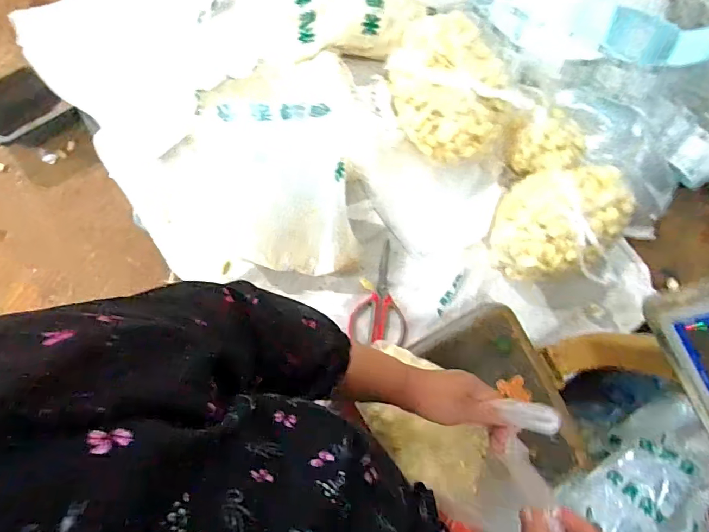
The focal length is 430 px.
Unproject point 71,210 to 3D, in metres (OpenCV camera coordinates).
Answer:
(-0.817, -0.160, 1.205)

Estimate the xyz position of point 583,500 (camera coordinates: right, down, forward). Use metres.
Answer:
(0.493, 0.510, 0.938)

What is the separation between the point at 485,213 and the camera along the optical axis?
2.502 feet

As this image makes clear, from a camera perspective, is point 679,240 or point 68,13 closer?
point 68,13

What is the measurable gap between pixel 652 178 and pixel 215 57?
0.758m

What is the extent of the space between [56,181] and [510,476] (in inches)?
52.68

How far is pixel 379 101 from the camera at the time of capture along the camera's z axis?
0.760 metres

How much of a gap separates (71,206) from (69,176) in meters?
0.085

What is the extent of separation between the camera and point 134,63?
64.3 centimetres

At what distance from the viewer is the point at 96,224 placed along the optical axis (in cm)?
121.6

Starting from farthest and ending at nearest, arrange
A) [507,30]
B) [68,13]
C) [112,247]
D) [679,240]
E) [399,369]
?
[112,247] > [679,240] > [507,30] > [68,13] > [399,369]

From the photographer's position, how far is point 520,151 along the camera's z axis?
2.389ft

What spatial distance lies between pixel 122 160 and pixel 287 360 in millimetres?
511

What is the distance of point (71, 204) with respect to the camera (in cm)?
120.4

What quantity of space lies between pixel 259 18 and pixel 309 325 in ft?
1.775

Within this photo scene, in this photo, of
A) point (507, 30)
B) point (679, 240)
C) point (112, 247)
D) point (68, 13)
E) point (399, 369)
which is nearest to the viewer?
point (399, 369)

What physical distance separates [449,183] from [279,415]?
0.624 m

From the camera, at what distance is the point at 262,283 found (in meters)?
0.720

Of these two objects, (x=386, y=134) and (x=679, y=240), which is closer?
(x=386, y=134)

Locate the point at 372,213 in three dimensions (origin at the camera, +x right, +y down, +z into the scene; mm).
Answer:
(29, -89, 752)

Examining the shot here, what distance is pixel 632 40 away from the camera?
748 millimetres

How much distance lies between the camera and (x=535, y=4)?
793 mm

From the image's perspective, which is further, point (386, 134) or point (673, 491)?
point (673, 491)
